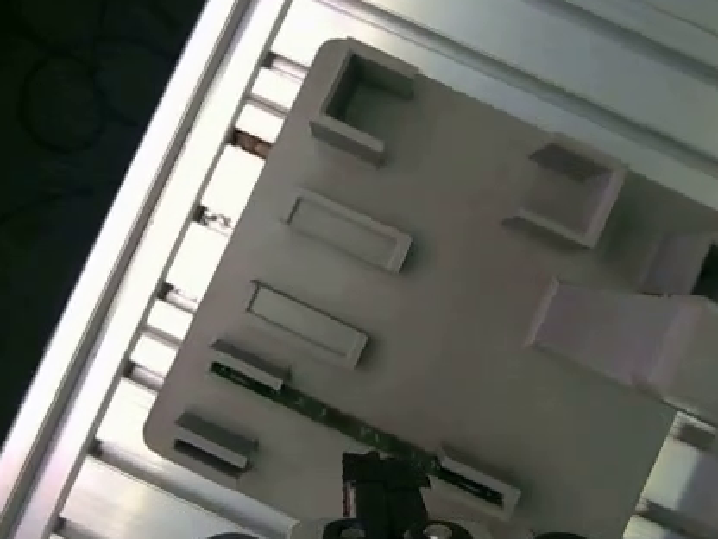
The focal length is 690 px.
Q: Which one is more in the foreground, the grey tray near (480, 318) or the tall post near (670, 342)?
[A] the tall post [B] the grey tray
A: [A]
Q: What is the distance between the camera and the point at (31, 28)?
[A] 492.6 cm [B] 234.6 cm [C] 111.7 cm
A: [C]
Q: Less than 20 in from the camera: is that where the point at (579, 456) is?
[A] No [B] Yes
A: [B]
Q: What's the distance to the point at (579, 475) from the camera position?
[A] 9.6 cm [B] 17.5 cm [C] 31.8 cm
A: [C]
